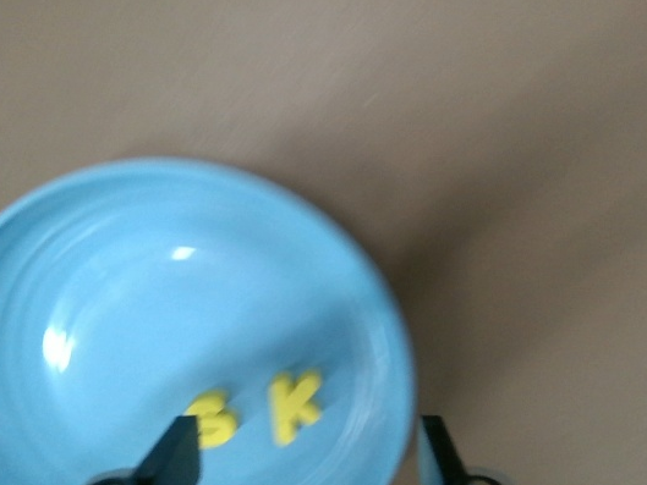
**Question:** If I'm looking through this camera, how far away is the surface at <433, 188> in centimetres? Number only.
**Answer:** 20.2

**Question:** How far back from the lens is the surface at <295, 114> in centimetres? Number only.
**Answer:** 19.6

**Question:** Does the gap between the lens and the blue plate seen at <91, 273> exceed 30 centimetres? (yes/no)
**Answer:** no

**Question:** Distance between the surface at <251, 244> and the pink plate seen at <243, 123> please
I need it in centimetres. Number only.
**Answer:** not in this picture

